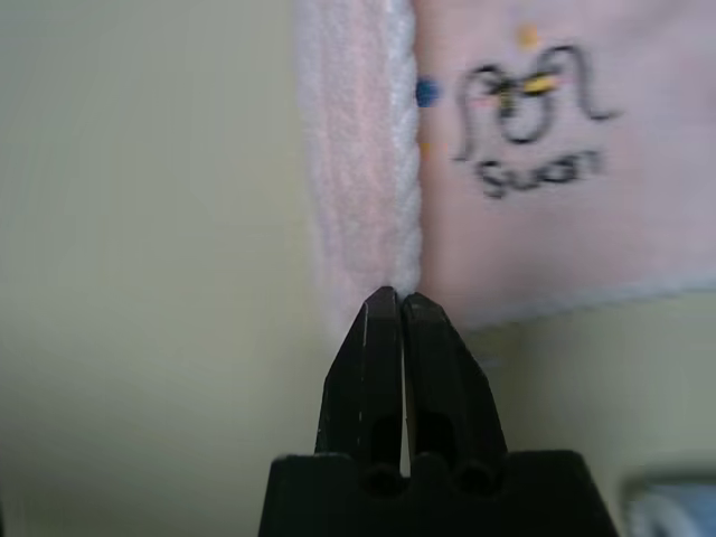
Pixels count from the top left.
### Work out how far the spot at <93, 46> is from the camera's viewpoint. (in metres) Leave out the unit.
0.15

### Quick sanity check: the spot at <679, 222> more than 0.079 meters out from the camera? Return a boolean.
True

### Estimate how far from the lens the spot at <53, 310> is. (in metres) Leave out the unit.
0.17

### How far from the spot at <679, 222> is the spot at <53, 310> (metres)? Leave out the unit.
0.24

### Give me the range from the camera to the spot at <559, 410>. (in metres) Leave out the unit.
0.17

